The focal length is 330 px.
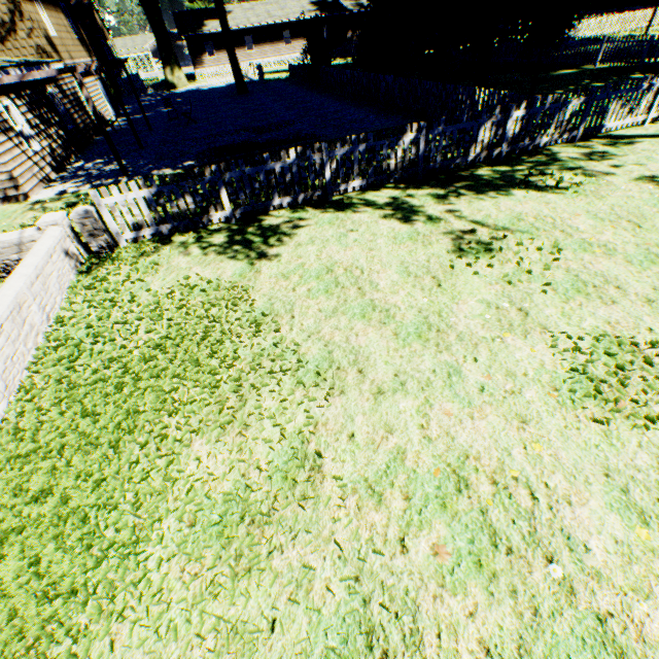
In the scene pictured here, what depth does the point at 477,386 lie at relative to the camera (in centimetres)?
381

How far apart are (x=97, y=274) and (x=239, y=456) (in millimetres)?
5507

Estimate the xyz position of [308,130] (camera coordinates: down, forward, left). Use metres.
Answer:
(-8.79, 14.53, 0.93)

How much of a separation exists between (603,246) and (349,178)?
18.0 ft

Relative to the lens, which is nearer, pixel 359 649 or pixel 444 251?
pixel 359 649

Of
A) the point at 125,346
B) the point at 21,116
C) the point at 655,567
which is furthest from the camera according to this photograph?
the point at 21,116

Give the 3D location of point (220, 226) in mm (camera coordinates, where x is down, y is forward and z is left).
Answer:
(-2497, 7949, 2621)

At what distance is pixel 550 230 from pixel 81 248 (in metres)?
9.68

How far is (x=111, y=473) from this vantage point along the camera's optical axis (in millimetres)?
3451

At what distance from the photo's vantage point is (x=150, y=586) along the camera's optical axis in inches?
105

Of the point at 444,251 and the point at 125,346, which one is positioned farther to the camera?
the point at 444,251

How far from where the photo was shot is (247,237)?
24.1ft

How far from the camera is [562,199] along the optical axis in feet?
23.0

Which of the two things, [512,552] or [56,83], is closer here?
[512,552]

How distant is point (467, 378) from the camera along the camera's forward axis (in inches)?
154

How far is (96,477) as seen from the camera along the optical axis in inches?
136

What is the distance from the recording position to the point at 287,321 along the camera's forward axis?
504cm

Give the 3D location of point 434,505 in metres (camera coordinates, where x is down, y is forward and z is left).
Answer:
(1.57, 2.94, -0.93)

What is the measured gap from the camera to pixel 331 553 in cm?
271

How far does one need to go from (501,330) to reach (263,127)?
16.3m

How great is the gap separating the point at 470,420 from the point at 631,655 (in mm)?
1845

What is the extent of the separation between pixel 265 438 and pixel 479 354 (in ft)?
9.13

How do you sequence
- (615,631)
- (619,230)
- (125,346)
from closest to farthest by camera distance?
(615,631), (125,346), (619,230)
